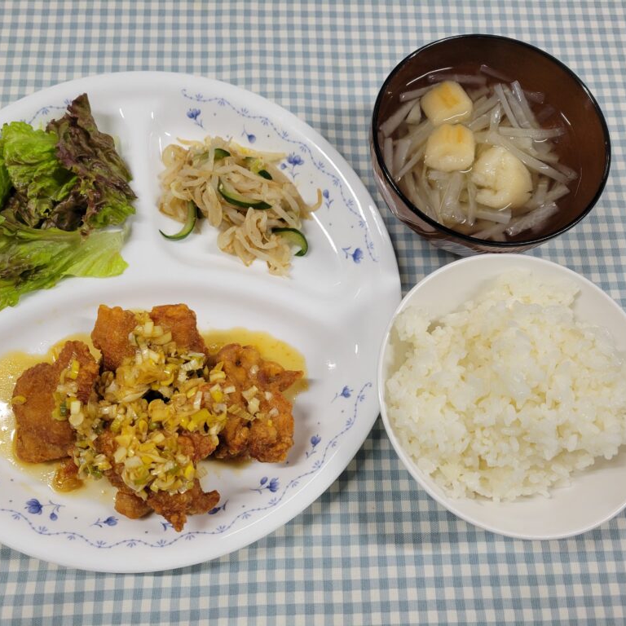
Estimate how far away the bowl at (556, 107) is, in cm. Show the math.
Endpoints: (369, 143), (610, 143)
Real size ~ 12.4 cm
Apparent size = 610 - 369 = 241 px
Focal length ~ 630 px
Depth = focal length * real size / apparent size = 630 * 12.4 / 241 = 32.4 cm
